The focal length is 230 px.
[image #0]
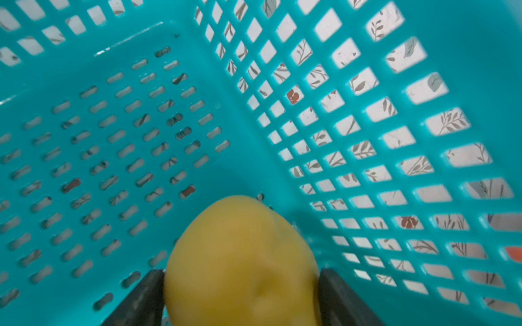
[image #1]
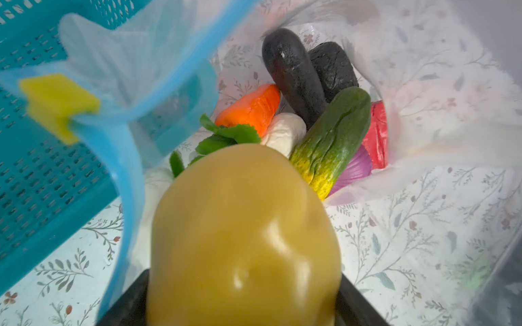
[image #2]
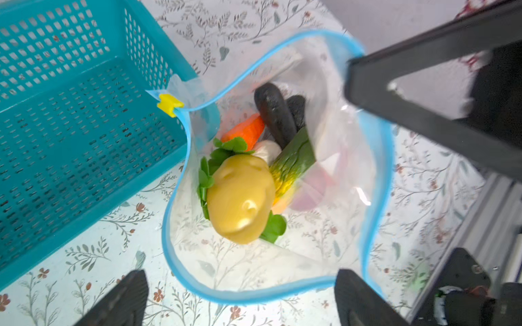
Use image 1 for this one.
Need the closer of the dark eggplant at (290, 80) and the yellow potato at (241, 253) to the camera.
Looks like the yellow potato.
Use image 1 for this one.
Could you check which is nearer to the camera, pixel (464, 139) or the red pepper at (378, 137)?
The red pepper at (378, 137), I think.
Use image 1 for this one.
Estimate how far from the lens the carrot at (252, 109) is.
Looks like 20.3 cm.
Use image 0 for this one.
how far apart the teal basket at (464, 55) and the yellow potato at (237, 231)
About 7.7 cm.
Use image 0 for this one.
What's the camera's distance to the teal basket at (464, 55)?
It's 5.8 cm away.
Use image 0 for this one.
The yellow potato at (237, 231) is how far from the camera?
It's 8.0 cm away.
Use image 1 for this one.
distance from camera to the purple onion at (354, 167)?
About 23.0 cm.
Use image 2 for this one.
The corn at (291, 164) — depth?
Roughly 27.2 cm from the viewpoint.
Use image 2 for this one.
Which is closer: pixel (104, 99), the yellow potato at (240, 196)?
The yellow potato at (240, 196), I think.
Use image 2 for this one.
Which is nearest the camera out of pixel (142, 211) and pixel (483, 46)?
That would be pixel (483, 46).
